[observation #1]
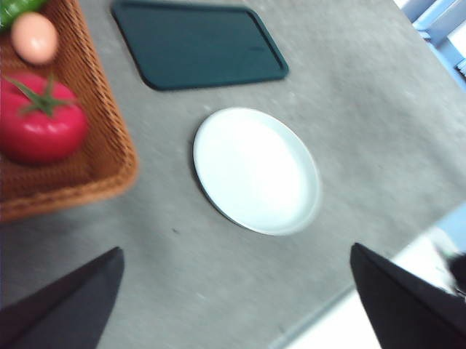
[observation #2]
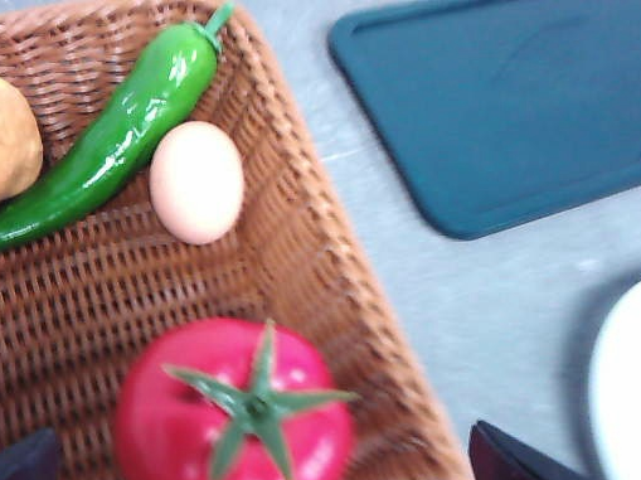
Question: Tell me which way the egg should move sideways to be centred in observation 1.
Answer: right

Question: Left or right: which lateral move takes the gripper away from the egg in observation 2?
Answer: right

